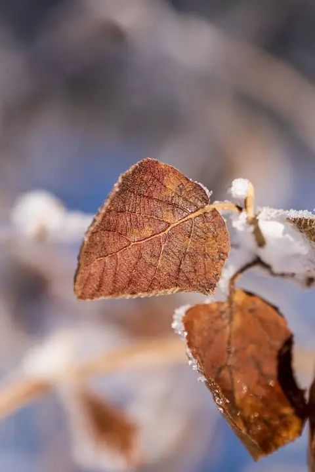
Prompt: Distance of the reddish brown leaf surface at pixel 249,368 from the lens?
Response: 7.3 in

